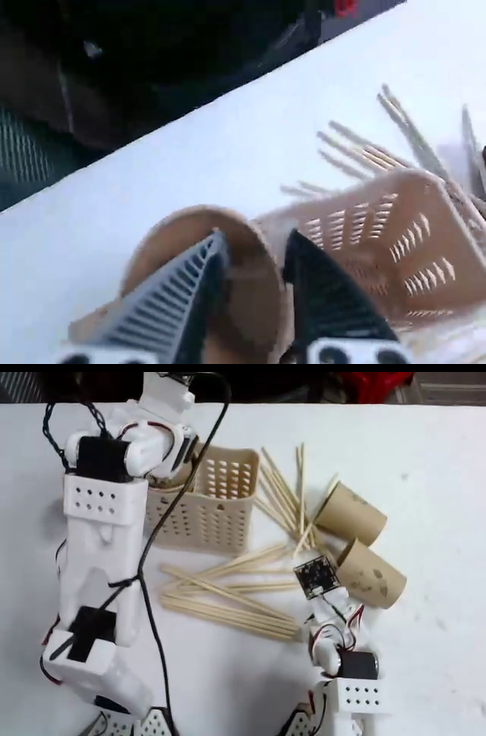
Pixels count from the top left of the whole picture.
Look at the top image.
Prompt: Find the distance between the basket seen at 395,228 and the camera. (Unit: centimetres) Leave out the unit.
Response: 24.3

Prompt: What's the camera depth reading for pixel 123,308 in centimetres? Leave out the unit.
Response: 9.0

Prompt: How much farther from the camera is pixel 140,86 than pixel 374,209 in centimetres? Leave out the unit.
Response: 48.1

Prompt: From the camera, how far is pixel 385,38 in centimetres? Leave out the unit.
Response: 39.2

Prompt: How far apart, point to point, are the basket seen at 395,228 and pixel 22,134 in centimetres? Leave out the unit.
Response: 99.8

